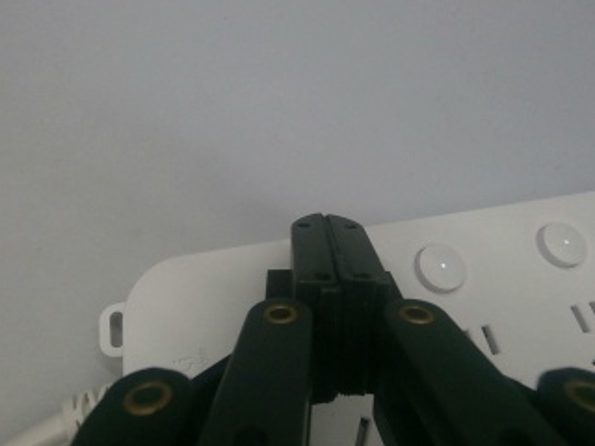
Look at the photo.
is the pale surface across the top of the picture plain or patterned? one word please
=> plain
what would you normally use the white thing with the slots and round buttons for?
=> it's used for plugging in several electrical devices at once.
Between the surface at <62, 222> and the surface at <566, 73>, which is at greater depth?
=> The surface at <566, 73>.
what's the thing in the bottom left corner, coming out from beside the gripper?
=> it's a white power cord.
